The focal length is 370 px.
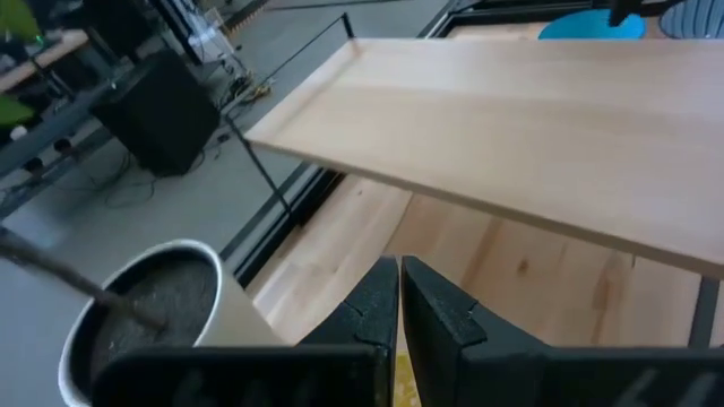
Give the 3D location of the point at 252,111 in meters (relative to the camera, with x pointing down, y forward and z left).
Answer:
(-0.694, 2.633, 0.808)

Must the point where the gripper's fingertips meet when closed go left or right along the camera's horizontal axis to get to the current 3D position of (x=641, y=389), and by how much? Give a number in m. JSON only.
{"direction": "right", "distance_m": 0.018}

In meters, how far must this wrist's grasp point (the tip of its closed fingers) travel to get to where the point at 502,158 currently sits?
0.172

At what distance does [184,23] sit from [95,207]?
5.649ft

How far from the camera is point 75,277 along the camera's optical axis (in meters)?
0.232

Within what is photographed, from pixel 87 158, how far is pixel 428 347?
329.4 centimetres

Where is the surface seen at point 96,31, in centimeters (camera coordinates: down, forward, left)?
(-127.2, 260.7, 193.1)

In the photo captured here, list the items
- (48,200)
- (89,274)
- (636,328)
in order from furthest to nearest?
(48,200), (89,274), (636,328)

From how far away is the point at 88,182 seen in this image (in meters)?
2.624

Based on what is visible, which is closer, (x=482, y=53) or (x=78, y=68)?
(x=482, y=53)

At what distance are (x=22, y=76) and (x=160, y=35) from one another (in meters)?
1.426

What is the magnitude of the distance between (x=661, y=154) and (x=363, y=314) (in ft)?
0.756

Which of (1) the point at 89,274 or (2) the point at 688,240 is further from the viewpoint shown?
(1) the point at 89,274

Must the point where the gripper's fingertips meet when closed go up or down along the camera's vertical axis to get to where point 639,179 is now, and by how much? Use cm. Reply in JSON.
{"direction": "up", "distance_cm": 3.5}

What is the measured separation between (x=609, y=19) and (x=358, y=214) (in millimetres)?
355

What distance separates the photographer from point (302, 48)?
3.004 m

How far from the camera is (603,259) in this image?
334 mm

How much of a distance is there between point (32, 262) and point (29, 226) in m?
3.071

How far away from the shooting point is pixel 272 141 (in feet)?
1.174

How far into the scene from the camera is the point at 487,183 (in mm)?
239

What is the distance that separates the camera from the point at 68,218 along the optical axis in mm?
2395

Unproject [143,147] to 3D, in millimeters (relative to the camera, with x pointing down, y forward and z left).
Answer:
(-365, 2206, 1346)

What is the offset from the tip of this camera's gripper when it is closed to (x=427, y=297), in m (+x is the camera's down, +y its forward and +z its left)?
(0.000, -0.033, -0.003)

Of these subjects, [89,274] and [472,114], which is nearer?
[472,114]

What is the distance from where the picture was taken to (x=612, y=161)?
21.9cm

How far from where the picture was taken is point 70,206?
2.495 metres

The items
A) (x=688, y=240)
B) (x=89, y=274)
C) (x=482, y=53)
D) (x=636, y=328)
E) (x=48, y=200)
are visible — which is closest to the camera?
(x=688, y=240)
